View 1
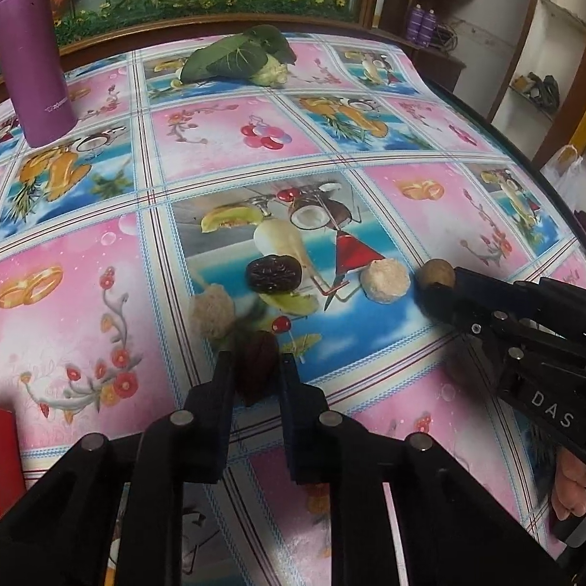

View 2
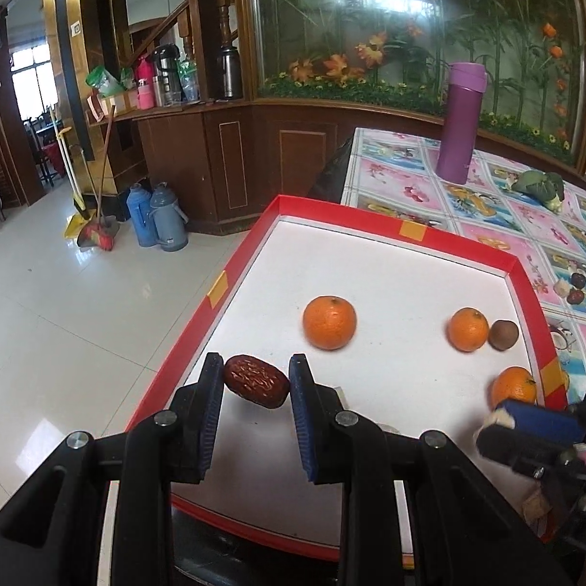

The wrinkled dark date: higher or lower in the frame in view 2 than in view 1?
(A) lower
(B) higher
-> (A) lower
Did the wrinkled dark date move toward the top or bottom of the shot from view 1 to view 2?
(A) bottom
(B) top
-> (A) bottom
